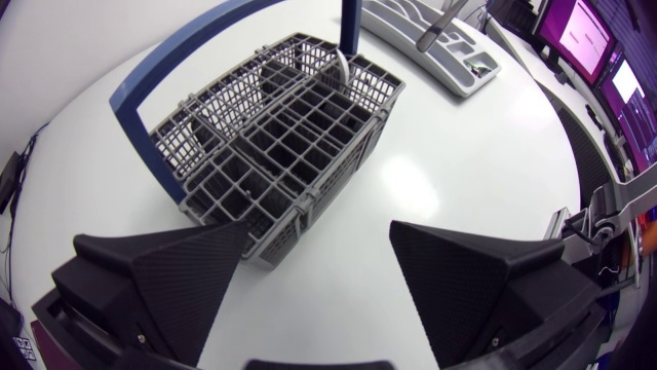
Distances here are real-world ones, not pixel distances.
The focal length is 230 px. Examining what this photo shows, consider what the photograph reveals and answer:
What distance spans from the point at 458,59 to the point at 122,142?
68.1 cm

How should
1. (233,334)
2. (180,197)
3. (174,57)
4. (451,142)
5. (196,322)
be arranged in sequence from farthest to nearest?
(451,142) → (233,334) → (180,197) → (174,57) → (196,322)

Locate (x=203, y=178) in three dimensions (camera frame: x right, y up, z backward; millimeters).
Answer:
(-81, -7, -151)

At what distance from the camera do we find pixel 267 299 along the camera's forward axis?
21.5cm

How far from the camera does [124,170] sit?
0.28m

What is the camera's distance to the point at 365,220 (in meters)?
0.27

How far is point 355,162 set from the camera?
0.797ft

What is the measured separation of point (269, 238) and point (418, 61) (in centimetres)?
45.4

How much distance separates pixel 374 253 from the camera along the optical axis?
24.7 centimetres

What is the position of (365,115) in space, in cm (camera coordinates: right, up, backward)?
(4.0, 4.4, -19.1)

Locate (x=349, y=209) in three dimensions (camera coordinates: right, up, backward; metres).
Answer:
(0.036, -0.049, -0.271)

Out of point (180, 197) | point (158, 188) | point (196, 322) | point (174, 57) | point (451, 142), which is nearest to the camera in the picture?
point (196, 322)

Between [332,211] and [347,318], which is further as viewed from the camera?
[332,211]

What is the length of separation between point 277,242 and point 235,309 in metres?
0.12

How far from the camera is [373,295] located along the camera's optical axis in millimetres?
223

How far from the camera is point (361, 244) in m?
0.25

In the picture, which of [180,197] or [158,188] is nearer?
[180,197]

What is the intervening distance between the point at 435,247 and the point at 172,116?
0.21 metres

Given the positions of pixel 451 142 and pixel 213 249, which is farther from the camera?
pixel 451 142

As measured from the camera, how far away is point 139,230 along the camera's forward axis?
234 mm

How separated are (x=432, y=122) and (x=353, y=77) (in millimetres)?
213

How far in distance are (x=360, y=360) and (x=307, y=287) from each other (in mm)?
106

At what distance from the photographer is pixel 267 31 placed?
1.517 ft
